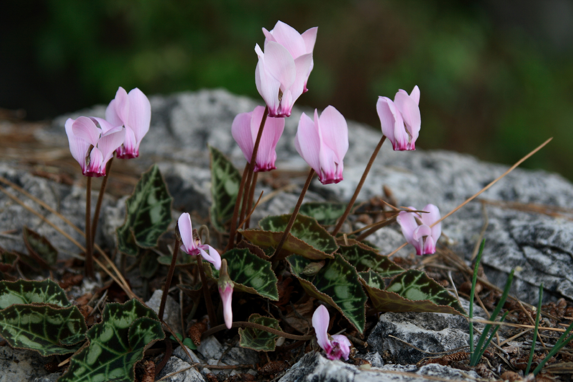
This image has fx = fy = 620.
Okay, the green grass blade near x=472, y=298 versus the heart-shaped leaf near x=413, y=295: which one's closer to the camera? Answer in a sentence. Between the green grass blade near x=472, y=298 and the heart-shaped leaf near x=413, y=295, the one more in the foreground is the green grass blade.
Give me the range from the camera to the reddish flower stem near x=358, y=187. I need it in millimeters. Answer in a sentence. Relative to the camera, the reddish flower stem near x=358, y=187 sits at a depth of 344 mm.
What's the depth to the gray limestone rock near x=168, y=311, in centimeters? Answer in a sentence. The depth of the gray limestone rock near x=168, y=311 is 36.5 cm.
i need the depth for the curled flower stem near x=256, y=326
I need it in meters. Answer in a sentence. Measured from the camera, the curled flower stem near x=256, y=326 is 0.323 m away.
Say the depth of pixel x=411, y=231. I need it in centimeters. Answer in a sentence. Pixel x=411, y=231 sits 35.6 cm from the camera.
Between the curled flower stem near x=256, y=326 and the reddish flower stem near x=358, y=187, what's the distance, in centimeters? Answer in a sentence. The segment joining the curled flower stem near x=256, y=326 and the reddish flower stem near x=358, y=187 has a length of 9.4 cm.
